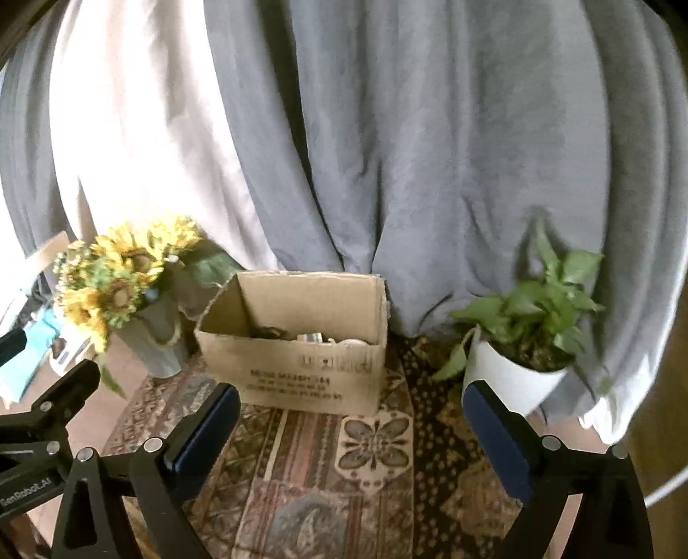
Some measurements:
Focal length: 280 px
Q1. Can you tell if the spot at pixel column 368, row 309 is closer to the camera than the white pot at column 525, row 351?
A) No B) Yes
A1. A) No

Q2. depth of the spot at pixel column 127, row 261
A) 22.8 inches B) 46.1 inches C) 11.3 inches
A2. C) 11.3 inches

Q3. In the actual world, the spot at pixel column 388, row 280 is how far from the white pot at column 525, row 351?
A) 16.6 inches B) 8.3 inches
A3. B) 8.3 inches

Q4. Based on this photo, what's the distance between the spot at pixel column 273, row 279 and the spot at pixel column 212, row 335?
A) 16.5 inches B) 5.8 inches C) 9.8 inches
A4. B) 5.8 inches

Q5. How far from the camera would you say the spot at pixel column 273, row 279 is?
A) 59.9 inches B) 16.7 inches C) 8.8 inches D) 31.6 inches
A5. B) 16.7 inches

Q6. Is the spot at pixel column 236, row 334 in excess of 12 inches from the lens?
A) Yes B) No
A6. A) Yes

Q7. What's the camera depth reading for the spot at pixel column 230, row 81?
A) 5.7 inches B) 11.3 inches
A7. B) 11.3 inches

